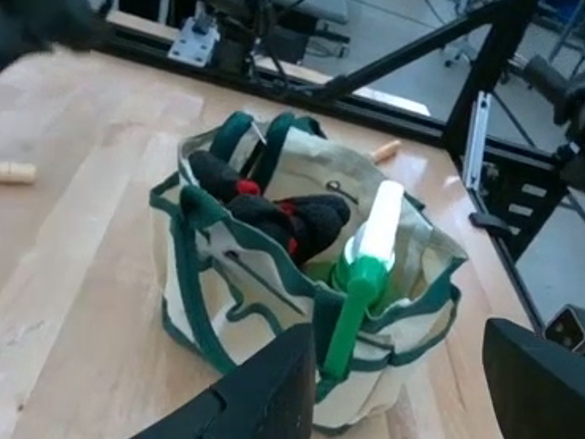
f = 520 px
What's the z-distance of pixel (416,7) from the camera, in centimeters? 518.1
I want to know how far pixel (332,118) is from the camera. (in centimeters) 78.9
Pixel (114,84) is it farther from camera than pixel (110,249)? yes
depth from camera for pixel (217,282)
(in centimeters) 30.3
What depth would a depth sensor at the camera report for pixel (232,295), in centimeters? 29.8
